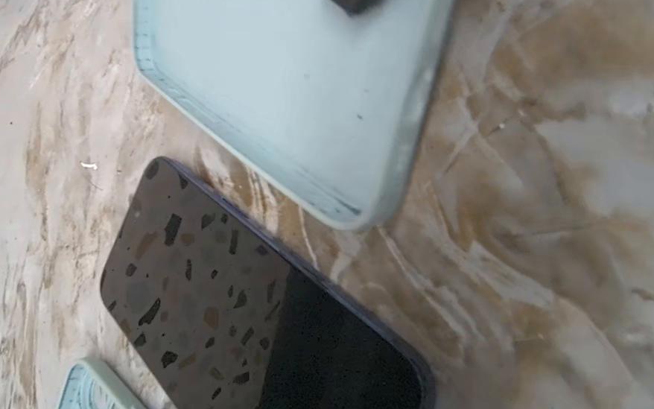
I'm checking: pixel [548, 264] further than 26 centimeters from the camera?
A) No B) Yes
A)
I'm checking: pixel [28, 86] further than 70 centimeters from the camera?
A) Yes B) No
B)
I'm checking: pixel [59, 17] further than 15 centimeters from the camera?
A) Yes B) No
A)
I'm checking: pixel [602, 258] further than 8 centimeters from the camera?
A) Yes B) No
A)
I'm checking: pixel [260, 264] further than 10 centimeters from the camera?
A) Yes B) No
A)
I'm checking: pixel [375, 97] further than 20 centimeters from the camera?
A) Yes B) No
B)
